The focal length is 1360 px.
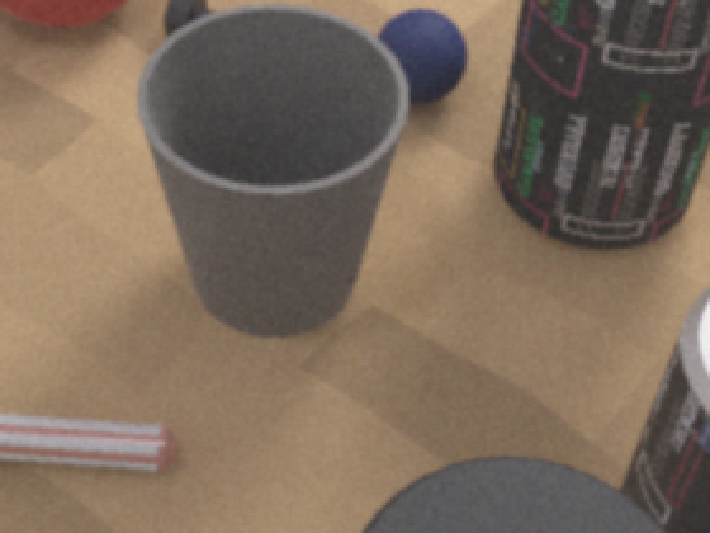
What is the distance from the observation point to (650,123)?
1.551 feet

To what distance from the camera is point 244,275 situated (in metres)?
0.463

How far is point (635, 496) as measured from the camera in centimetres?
40.3

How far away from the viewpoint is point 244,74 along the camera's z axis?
1.605ft

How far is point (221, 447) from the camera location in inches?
18.49

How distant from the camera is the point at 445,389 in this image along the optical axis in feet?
1.604

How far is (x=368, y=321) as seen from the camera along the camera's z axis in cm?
50.7

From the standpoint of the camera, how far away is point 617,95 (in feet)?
1.522
